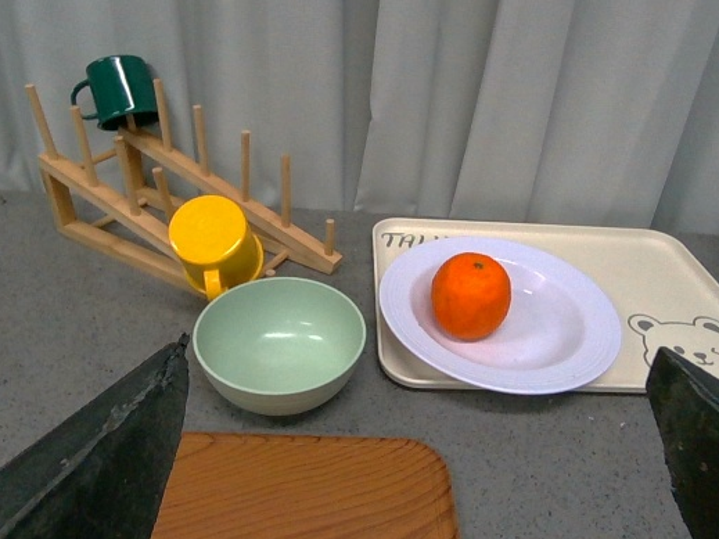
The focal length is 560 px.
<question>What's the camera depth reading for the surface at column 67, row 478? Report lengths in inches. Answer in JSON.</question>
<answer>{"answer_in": 2.6}</answer>
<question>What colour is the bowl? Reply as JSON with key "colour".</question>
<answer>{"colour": "pale green"}</answer>
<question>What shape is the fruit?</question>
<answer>The fruit is round.</answer>
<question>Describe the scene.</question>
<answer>A grey speckled tabletop holds a wooden peg rack with a dark green mug and a yellow mug, next to a pale green bowl. To the right, an orange sits on a pale plate resting on a cream tray with a bear drawing. A brown wooden board lies in front, and a light grey curtain hangs behind.</answer>
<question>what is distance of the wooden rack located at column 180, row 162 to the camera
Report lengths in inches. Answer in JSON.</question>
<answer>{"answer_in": 24.9}</answer>
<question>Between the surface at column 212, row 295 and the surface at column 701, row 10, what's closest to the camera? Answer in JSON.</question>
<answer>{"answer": "surface at column 212, row 295"}</answer>
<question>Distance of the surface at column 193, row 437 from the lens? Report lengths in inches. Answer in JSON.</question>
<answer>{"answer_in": 16.0}</answer>
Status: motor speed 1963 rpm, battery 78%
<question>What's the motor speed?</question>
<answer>1963 rpm</answer>
